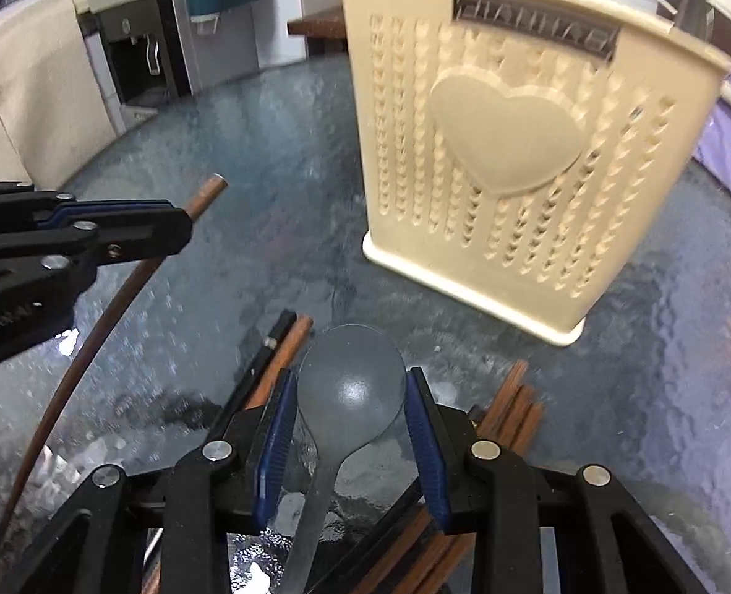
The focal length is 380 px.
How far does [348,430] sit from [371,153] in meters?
0.12

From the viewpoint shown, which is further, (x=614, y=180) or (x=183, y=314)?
(x=183, y=314)

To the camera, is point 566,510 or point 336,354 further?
point 336,354

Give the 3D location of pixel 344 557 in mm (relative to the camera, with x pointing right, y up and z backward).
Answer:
(-7, -104, -126)

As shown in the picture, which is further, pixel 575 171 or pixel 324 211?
pixel 324 211

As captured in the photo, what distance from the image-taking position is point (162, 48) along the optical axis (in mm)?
620

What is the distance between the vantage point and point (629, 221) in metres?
0.11

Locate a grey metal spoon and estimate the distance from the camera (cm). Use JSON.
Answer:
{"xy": [350, 375], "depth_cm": 13.5}

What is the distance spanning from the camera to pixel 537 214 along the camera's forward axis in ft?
0.46

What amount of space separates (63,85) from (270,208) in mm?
950

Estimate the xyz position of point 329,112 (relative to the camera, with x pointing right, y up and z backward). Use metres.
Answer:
(-0.035, 0.183, -0.346)

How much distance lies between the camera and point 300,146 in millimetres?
306

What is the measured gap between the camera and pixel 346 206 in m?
0.25

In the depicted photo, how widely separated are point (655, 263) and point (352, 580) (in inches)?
10.73

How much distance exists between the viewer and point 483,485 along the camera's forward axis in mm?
72

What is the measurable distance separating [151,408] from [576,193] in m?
0.21

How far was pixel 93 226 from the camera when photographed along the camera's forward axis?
0.309ft

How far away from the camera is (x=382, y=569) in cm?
12.0
